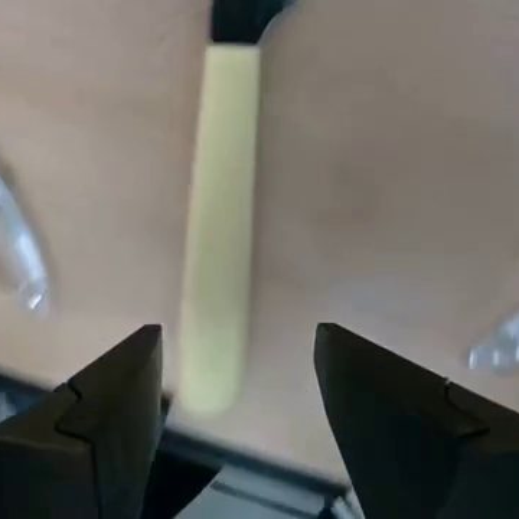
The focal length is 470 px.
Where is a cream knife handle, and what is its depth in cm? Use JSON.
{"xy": [219, 216], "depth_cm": 12.3}
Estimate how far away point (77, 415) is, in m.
0.063
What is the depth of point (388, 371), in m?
0.079
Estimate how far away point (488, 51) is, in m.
0.084
